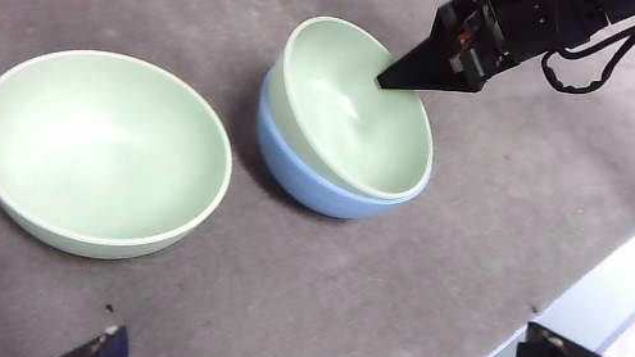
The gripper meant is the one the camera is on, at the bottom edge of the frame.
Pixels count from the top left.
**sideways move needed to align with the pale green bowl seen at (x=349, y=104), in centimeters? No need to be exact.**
Right by 2 cm

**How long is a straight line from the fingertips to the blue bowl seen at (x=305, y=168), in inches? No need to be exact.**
10 in

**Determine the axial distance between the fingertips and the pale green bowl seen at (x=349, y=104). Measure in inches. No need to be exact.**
14 in

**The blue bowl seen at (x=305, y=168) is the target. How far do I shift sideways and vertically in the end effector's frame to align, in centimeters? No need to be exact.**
Left by 1 cm, down by 2 cm

